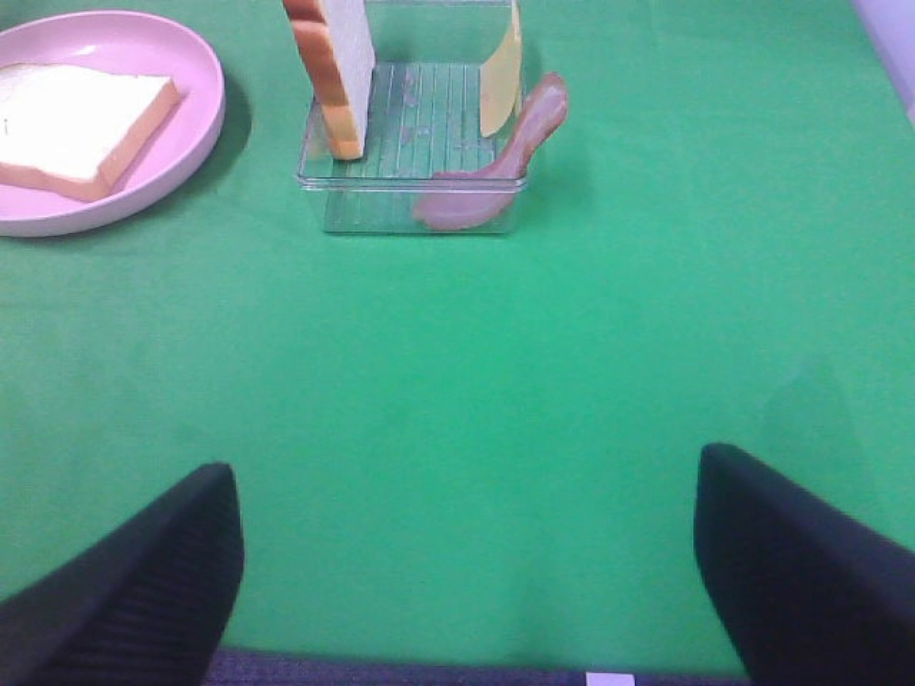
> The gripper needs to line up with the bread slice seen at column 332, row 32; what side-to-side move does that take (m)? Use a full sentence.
The lateral shift required before the jaws line up with the bread slice seen at column 332, row 32 is 0.063 m to the left.
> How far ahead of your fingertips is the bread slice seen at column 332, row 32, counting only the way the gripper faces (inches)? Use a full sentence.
The axial distance from the jaws to the bread slice seen at column 332, row 32 is 13.2 in.
